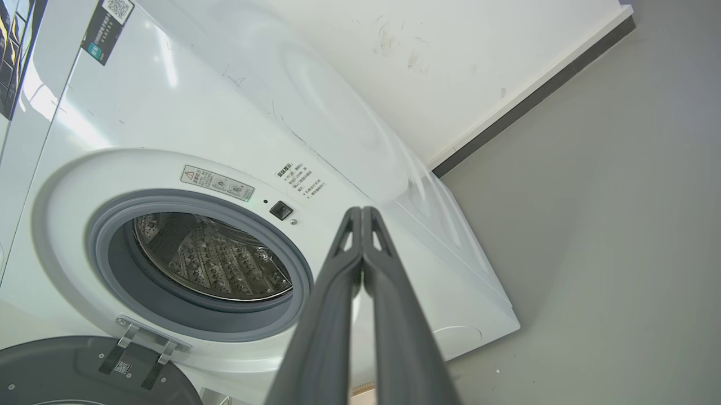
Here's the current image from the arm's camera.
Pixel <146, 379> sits 47.5 cm from the camera.
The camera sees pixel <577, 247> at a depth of 52.7 cm.
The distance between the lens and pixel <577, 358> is 42.2 cm.
